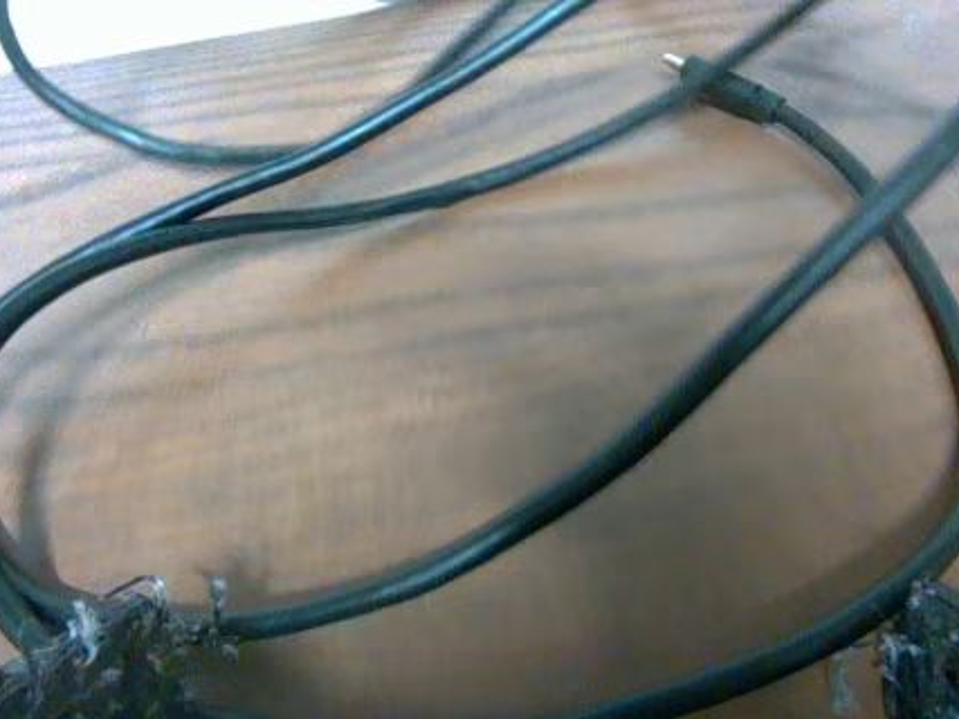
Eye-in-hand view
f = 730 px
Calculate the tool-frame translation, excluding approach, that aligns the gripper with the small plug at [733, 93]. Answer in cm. 5.3 centimetres to the right, 6.6 centimetres up.
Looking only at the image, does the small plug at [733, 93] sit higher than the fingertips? Yes.
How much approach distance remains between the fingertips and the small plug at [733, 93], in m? 0.125 metres.
